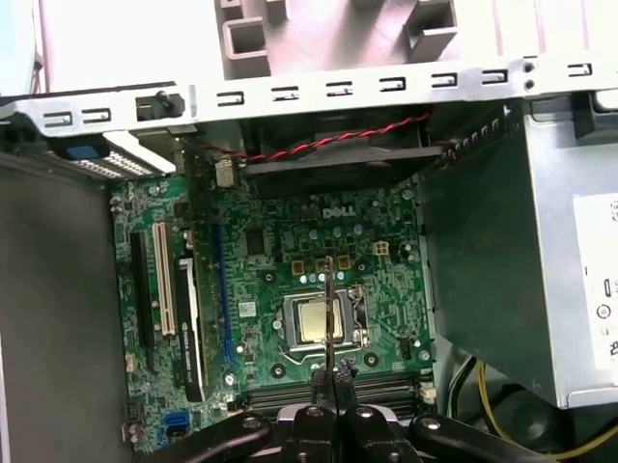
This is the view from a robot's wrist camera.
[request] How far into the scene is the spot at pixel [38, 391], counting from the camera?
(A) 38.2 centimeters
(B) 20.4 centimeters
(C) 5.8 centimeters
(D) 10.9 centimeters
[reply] (B)
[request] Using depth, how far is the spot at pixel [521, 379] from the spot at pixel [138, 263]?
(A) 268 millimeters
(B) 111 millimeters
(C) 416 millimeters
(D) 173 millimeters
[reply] (A)
